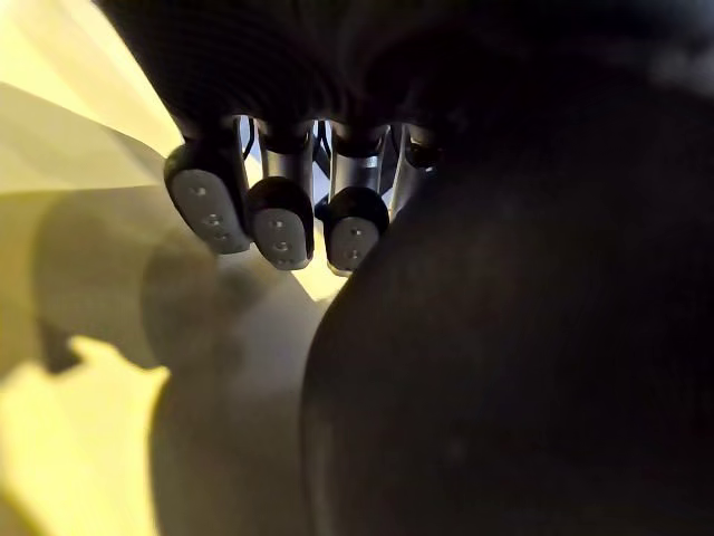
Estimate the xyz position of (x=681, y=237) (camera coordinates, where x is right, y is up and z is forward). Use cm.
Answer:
(4.3, 0.6, 4.6)

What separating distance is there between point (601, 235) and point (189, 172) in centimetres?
9.2

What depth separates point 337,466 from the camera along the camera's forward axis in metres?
0.07

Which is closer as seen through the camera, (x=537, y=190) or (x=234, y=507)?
(x=537, y=190)

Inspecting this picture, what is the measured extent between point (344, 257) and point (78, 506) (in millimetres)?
90

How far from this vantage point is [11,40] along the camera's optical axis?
0.10 metres

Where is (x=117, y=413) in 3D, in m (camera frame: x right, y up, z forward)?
(-0.058, -0.031, 0.080)

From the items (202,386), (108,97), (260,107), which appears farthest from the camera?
(108,97)

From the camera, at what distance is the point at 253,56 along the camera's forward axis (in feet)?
0.20

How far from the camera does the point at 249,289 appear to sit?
0.446 feet

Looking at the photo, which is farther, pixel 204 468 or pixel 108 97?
pixel 108 97

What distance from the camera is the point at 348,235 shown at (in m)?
0.11

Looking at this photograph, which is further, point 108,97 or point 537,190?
point 108,97

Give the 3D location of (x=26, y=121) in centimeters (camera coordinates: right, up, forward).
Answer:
(-10.0, 4.7, 9.9)

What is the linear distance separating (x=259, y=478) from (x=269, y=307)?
6.4 centimetres

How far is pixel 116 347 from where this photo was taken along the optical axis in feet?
0.29

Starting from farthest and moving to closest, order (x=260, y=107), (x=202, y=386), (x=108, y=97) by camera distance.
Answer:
(x=108, y=97)
(x=202, y=386)
(x=260, y=107)

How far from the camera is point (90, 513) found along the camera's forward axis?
0.234 feet

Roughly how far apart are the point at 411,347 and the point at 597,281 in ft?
0.10

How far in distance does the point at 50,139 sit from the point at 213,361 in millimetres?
84

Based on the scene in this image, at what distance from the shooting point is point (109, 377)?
0.08 metres

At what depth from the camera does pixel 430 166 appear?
8.3 cm

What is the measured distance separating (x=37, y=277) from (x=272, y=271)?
8.0 centimetres
